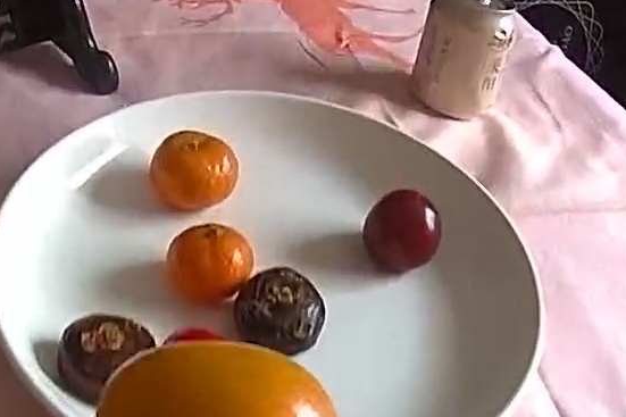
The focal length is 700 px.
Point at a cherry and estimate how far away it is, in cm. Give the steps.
Pixel: (399, 226)
Opposite edges: (389, 193), (414, 268)
Apparent size = sqrt((414 - 389)**2 + (268 - 193)**2) = 79 px
Real size ~ 3.8 cm
Distance = focal length * real size / apparent size = 700 * 3.8 / 79 = 33.7 cm
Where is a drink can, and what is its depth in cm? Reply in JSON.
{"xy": [469, 32], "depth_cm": 42.2}
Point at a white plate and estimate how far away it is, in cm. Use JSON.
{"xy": [425, 359], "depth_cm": 30.7}
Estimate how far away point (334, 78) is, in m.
0.490
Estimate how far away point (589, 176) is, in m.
0.417
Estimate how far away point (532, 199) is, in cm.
39.1
